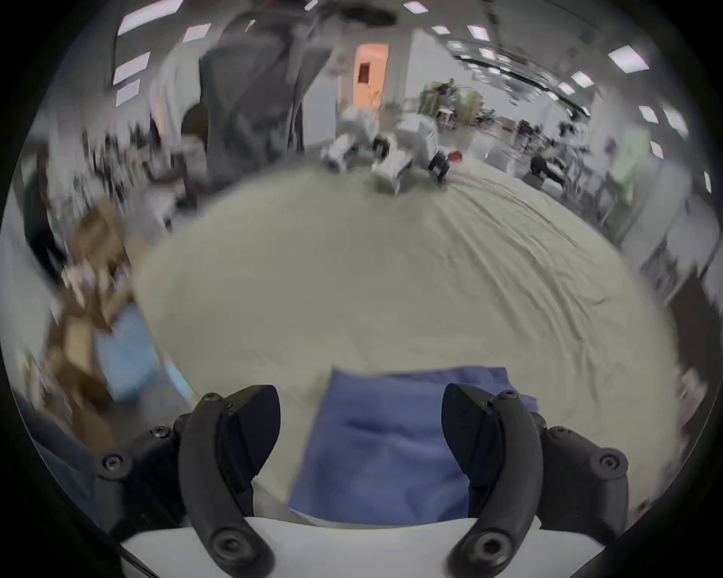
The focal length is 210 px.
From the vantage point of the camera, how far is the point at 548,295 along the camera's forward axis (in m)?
0.28

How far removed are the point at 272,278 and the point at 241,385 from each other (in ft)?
0.52

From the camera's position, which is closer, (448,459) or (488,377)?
(448,459)

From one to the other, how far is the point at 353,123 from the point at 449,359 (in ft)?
2.03

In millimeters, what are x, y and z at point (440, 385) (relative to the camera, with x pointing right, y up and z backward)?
(84, -103, -206)

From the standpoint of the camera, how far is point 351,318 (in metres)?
0.26

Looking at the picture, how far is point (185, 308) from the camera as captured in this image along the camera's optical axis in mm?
263

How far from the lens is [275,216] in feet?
1.29

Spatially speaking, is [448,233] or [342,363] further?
[448,233]

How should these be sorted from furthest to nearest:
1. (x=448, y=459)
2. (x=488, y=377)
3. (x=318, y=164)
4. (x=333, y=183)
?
(x=318, y=164)
(x=333, y=183)
(x=488, y=377)
(x=448, y=459)

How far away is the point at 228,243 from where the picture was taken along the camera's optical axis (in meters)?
0.35

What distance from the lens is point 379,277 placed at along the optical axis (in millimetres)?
299

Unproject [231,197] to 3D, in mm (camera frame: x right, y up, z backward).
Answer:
(-343, 242, -460)

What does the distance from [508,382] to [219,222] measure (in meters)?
0.59

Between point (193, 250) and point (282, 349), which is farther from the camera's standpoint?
point (193, 250)

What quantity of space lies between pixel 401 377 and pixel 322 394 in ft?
0.29

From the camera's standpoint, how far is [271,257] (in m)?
0.32

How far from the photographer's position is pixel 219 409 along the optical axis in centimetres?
6.0

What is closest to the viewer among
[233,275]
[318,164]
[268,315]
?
[268,315]

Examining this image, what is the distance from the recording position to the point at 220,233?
1.207 feet

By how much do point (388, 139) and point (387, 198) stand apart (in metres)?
0.20

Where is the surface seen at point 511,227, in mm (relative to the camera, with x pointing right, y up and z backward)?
(332, 138, -386)

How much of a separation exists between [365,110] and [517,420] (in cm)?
67.8
